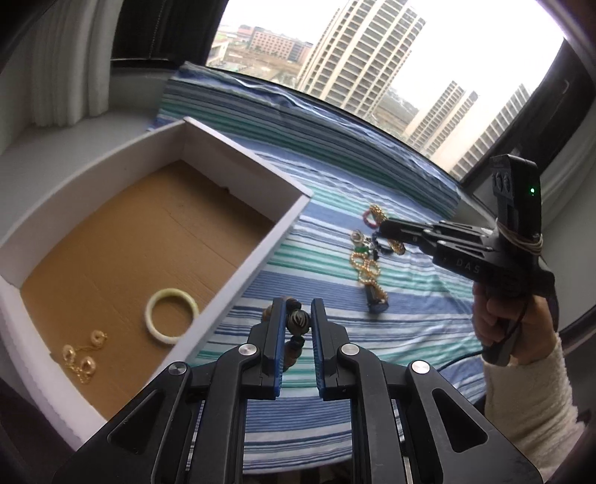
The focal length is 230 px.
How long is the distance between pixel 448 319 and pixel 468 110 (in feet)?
2.854

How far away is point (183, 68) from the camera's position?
0.460 meters

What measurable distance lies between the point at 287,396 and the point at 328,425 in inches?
3.30

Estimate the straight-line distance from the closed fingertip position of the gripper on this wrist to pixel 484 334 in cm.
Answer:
19.8

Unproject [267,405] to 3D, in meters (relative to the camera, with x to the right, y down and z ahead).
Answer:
(-0.039, 0.214, 0.256)

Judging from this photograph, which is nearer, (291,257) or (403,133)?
(291,257)

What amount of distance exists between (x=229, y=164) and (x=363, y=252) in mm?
334

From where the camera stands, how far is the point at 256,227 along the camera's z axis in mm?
420

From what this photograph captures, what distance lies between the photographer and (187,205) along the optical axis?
38.5cm

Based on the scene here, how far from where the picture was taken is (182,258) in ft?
1.071

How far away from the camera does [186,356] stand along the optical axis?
17.7 centimetres

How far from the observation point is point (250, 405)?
0.246 metres

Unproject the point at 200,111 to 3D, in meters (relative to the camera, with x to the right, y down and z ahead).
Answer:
(-0.267, -0.379, 0.526)

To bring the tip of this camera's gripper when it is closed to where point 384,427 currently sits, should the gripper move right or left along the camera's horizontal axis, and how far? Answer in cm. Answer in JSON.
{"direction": "right", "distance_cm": 2.4}

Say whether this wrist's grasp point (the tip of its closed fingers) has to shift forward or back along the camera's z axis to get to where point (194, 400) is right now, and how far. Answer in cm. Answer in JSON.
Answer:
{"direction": "back", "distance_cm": 6.8}

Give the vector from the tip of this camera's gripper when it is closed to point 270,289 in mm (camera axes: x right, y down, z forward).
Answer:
(-41, 34, 233)

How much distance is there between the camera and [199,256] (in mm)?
341

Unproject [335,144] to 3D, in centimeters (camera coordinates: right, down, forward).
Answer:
(11.9, -31.3, 64.9)

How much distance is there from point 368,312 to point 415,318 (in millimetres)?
145

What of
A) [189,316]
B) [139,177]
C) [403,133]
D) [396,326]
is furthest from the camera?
[403,133]

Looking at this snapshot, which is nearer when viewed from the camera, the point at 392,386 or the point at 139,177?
the point at 392,386

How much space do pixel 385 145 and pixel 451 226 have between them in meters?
0.591

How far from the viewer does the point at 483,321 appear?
6.33 inches

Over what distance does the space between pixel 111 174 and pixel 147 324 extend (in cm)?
25.8

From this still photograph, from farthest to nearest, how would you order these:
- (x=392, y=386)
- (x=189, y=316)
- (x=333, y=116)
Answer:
(x=333, y=116), (x=189, y=316), (x=392, y=386)

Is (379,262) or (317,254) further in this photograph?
(379,262)

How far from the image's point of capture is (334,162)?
68.8cm
